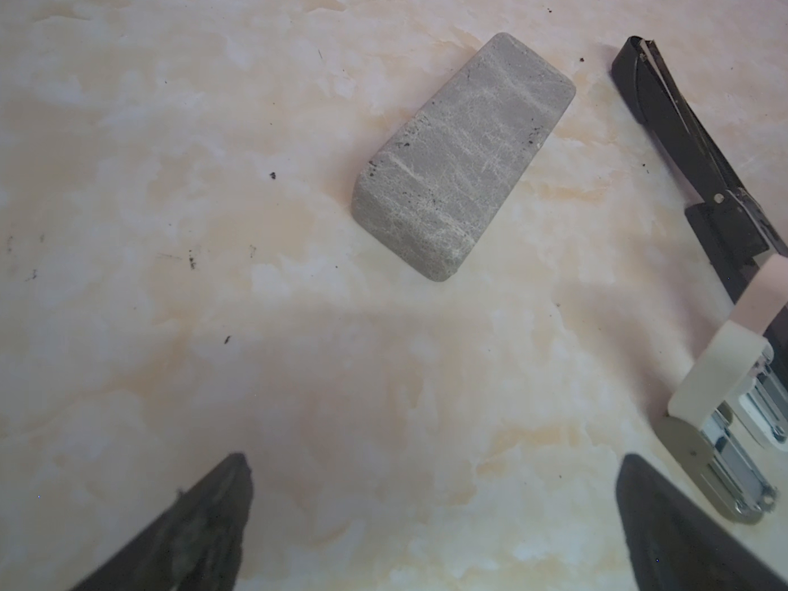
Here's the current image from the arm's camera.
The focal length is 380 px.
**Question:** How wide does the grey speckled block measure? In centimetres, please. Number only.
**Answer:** 6.4

